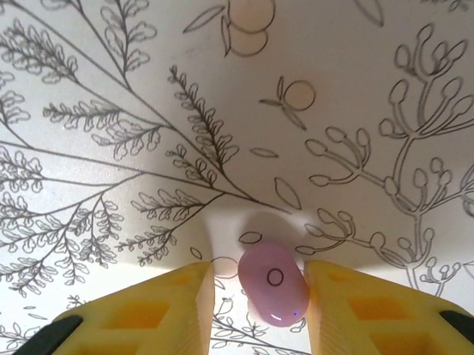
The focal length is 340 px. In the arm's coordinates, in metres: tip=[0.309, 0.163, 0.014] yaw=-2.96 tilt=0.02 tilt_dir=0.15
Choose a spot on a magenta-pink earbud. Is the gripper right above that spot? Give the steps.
Magenta-pink earbud: pixel (273, 282)
Going straight down, the gripper lands at: (259, 276)
Error right in the image ≈ 0.003 m
Error up in the image ≈ 0.001 m
Image right, in the arm's axes = (cos(yaw), sin(yaw)) = (cos(-2.96), sin(-2.96)) = (-0.984, -0.181)
Image up, in the arm's axes = (-sin(yaw), cos(yaw)) = (0.181, -0.984)
Move = error right · image right + error up · image up = 0.003 · (-0.984, -0.181) + 0.001 · (0.181, -0.984) = (-0.003, -0.002) m
Target = tip + move = (0.309, 0.163) + (-0.003, -0.002) = (0.306, 0.161) m
Length of the move = √((-0.003)² + (-0.002)²) = 0.004 m
Lined up (within 0.02 m)? 0.004 < 0.02, so yes
